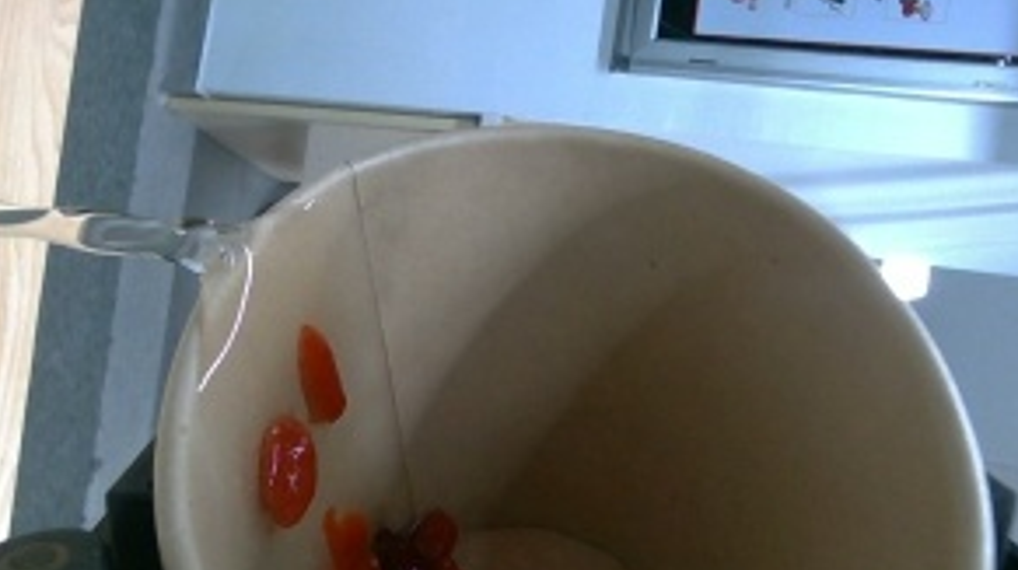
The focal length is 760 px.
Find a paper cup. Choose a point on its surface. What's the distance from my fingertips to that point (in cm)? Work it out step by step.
Where the fingertips would meet: at (516, 400), depth ≈ 11.2 cm
Paper cup: at (592, 463), depth ≈ 14.7 cm
Ahead = object depth - fingertip depth = 14.7 - 11.2 = 3.5 cm
Right of the fingertips ≈ 1.8 cm
Down from the fingertips ≈ 1.4 cm
Total distance = √(ahead² + right² + down²) = √(3.5² + 1.8² + 1.4²) = 4.2 cm
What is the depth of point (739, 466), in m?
0.110
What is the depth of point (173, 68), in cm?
154.8
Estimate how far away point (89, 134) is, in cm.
135.2
